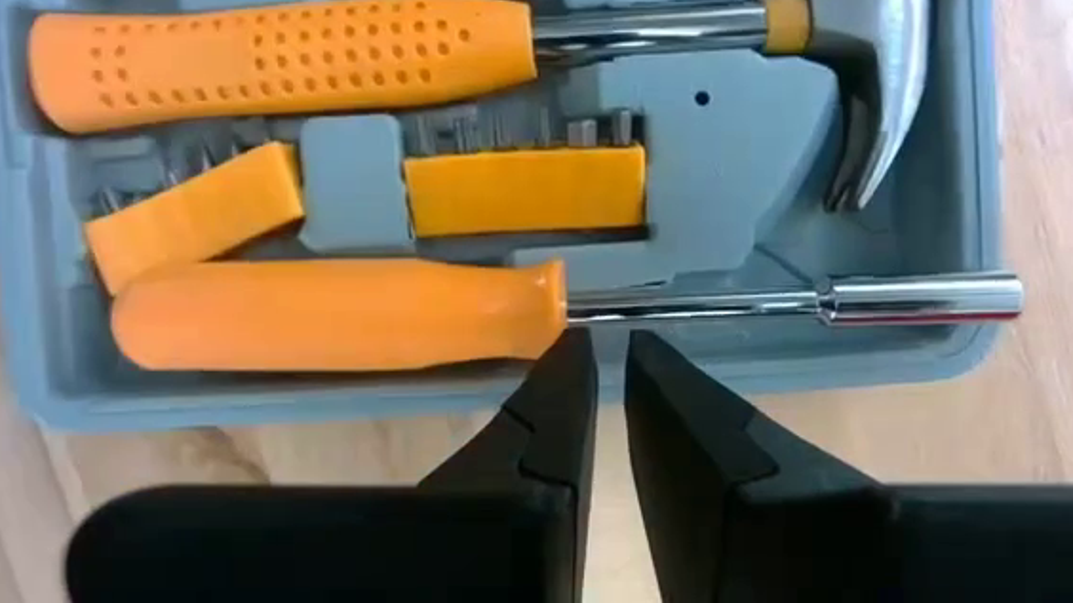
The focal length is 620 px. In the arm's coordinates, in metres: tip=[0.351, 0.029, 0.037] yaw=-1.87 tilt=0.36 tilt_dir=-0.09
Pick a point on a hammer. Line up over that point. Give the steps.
Hammer: at (476, 40)
Where the gripper would land: (628, 349)
Gap right in the image ≈ -0.029 m
Gap up in the image ≈ 0.061 m
Image right, in the arm's axes = (cos(yaw), sin(yaw)) = (cos(-1.87), sin(-1.87)) = (-0.295, -0.956)
Image up, in the arm's axes = (-sin(yaw), cos(yaw)) = (0.956, -0.295)
Move = gap right × image right + gap up × image up = -0.029 × (-0.295, -0.956) + 0.061 × (0.956, -0.295) = (0.067, 0.010) m
Target = tip + move = (0.351, 0.029) + (0.067, 0.010) = (0.418, 0.039) m
Distance to move = √(0.067² + 0.010²) = 0.068 m
Lined up before the move (within 0.02 m)? 0.068 ≥ 0.02, so no
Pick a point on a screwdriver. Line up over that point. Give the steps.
Screwdriver: at (343, 311)
Where the gripper would land: (628, 349)
Gap right in the image ≈ -0.056 m
Gap up in the image ≈ 0.008 m
Image right, in the arm's axes = (cos(yaw), sin(yaw)) = (cos(-1.87), sin(-1.87)) = (-0.295, -0.956)
Image up, in the arm's axes = (-sin(yaw), cos(yaw)) = (0.956, -0.295)
Move = gap right × image right + gap up × image up = -0.056 × (-0.295, -0.956) + 0.008 × (0.956, -0.295) = (0.024, 0.051) m
Target = tip + move = (0.351, 0.029) + (0.024, 0.051) = (0.375, 0.080) m
Distance to move = √(0.024² + 0.051²) = 0.056 m
Lined up before the move (within 0.02 m)? 0.056 ≥ 0.02, so no
